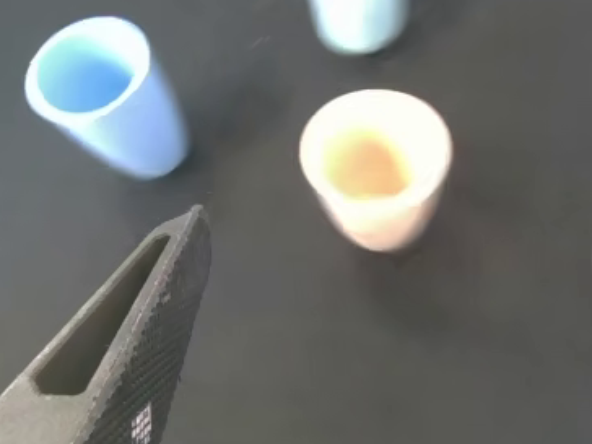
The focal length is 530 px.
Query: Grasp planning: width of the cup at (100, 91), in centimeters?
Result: 7.9 cm
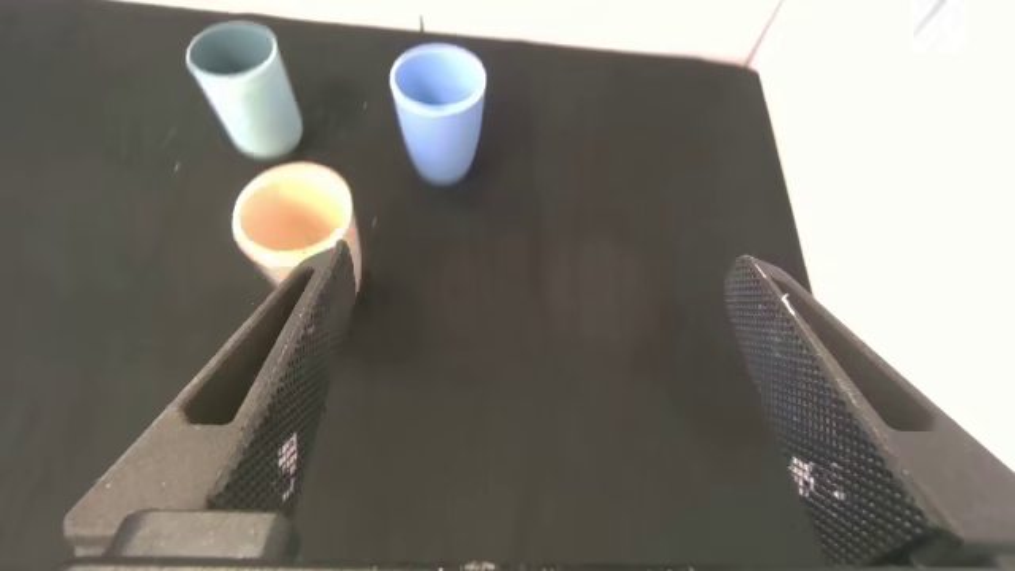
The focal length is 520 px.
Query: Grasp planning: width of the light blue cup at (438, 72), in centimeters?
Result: 6.9 cm
